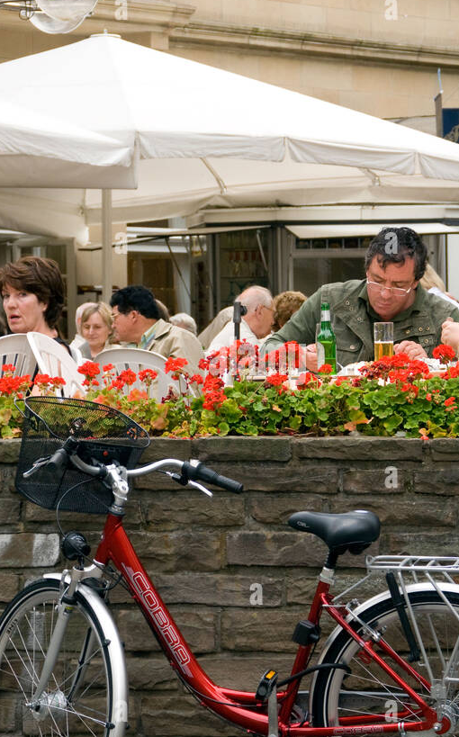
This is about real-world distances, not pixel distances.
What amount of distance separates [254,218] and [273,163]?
11.6ft

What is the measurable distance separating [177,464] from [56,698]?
0.84 metres

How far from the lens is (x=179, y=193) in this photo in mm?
12671

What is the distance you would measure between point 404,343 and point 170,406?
140 centimetres

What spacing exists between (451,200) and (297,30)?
10561mm

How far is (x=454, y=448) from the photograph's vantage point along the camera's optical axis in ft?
16.5

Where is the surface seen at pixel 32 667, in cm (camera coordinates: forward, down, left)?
(509, 91, 60)

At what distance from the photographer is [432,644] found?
487cm

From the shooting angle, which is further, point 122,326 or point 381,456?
point 122,326

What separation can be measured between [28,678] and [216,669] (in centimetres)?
58

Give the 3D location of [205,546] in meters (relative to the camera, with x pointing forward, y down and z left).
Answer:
(5.11, 0.54, 0.07)

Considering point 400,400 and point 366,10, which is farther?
point 366,10

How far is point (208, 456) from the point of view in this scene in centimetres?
511

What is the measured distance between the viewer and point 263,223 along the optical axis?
637 inches

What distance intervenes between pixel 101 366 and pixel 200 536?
288 centimetres

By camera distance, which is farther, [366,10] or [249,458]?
[366,10]

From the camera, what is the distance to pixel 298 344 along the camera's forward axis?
655 centimetres

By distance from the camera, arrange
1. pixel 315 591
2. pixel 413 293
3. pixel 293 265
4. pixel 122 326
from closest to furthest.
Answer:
pixel 315 591 → pixel 413 293 → pixel 122 326 → pixel 293 265

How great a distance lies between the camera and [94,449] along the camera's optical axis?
4.93m

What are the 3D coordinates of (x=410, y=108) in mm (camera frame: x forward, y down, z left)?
(24026, -3711, -2589)

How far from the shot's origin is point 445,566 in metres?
4.80

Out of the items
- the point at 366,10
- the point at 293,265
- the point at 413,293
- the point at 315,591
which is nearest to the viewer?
the point at 315,591

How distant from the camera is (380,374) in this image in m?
5.32
